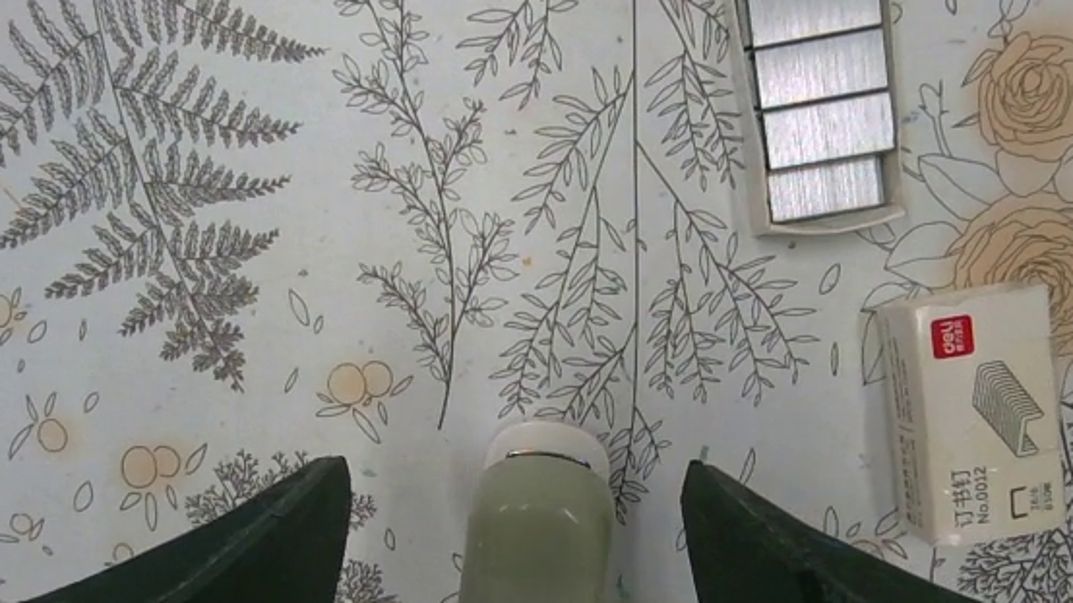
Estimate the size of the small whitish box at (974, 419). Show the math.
Actual size ≈ 5.5 cm
Edge pixels: (961, 291), (987, 540)
Apparent size = √((987 − 961)² + (540 − 291)²) = 250 px
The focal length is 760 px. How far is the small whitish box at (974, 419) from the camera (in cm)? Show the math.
Depth = focal length × actual size / apparent size = 760 × 5.5 / 250 = 16.7 cm
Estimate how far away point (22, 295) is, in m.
0.189
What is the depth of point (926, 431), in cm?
16.3
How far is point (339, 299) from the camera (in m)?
0.184
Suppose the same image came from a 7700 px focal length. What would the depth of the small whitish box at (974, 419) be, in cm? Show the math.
Depth = focal length × actual size / apparent size = 7700 × 5.5 / 250 = 169.4 cm
